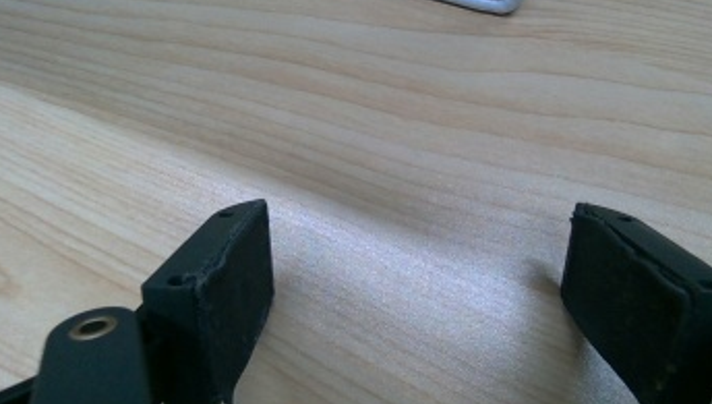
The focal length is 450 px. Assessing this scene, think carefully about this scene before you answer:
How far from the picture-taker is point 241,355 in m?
0.073

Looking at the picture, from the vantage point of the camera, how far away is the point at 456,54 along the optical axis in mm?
142

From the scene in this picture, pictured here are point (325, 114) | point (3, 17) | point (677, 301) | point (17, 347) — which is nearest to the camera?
point (677, 301)

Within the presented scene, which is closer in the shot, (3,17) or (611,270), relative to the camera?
(611,270)

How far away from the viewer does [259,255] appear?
84 millimetres

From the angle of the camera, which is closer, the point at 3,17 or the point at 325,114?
the point at 325,114

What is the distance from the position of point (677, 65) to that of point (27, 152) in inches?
7.68

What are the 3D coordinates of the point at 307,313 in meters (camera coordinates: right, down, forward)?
(-0.011, 0.026, 0.103)

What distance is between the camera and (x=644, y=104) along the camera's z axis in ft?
0.425

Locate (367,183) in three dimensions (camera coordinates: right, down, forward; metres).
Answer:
(0.003, -0.005, 0.120)

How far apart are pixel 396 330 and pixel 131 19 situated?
135 mm

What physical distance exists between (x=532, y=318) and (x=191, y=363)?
0.074m

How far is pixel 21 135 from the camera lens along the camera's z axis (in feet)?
0.437

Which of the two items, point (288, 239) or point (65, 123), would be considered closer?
point (288, 239)

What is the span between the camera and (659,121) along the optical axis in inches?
4.98

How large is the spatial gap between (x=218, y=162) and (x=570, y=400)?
0.104 metres

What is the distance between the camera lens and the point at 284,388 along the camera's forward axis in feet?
0.311

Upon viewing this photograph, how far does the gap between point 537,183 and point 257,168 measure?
7.5 cm

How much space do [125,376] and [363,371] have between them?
2.17 inches

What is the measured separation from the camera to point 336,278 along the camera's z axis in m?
0.107

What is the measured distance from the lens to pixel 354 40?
0.147m

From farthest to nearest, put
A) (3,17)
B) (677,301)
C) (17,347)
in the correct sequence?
(3,17)
(17,347)
(677,301)

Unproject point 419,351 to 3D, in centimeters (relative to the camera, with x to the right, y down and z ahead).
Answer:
(1.4, 3.3, 9.7)
